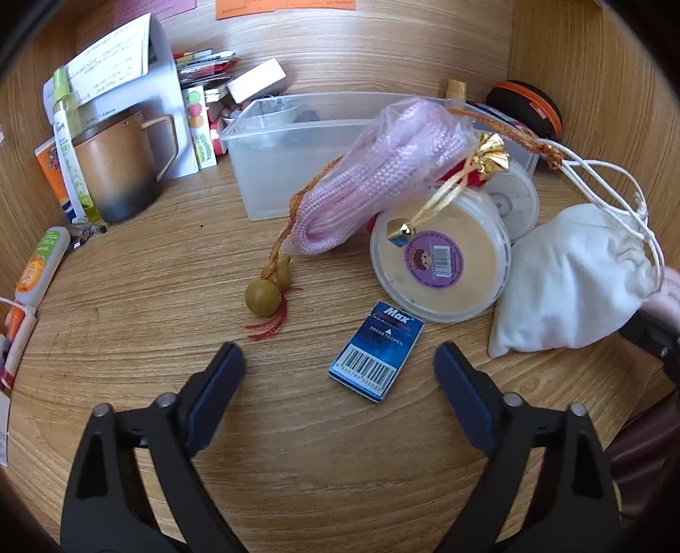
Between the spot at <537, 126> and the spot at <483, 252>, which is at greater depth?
the spot at <537, 126>
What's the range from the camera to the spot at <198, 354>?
~0.120 m
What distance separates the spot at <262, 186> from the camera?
~0.175 m
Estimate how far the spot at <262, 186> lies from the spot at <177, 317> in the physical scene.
~0.107 m
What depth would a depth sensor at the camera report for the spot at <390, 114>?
~0.084 m
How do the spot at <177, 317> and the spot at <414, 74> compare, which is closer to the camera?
the spot at <177, 317>
